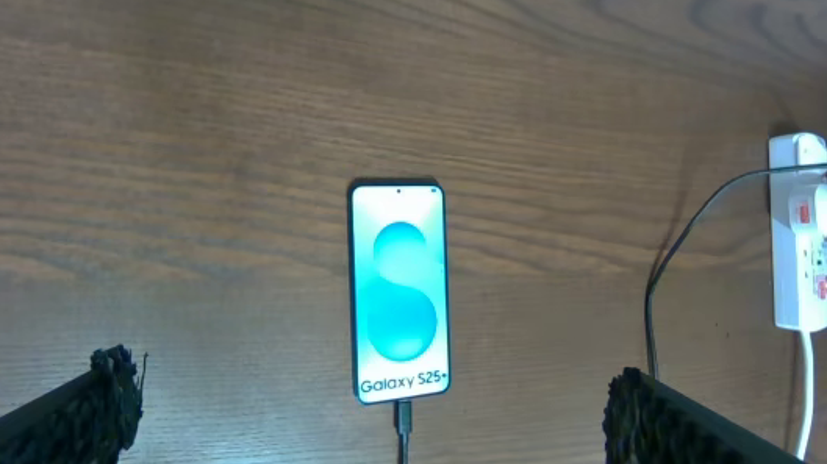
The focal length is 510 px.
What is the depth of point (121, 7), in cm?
31.9
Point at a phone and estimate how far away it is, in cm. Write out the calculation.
Position in the image: (400, 321)
Edges: (395, 180), (403, 397)
Size in pixels = √((403 − 395)² + (397 − 180)²) = 217 px
Real size ≈ 15.9 cm
Distance = focal length × real size ÷ size in pixels = 510 × 15.9 ÷ 217 = 37.4 cm
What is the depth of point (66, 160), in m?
0.305
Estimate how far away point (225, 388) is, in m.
0.334
